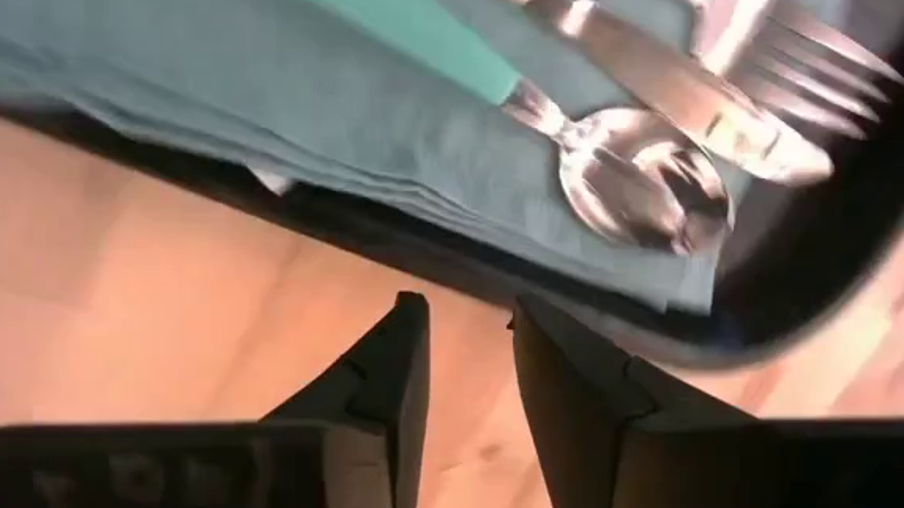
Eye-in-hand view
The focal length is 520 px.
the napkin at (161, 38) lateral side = left
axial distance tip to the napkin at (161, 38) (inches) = 0.9
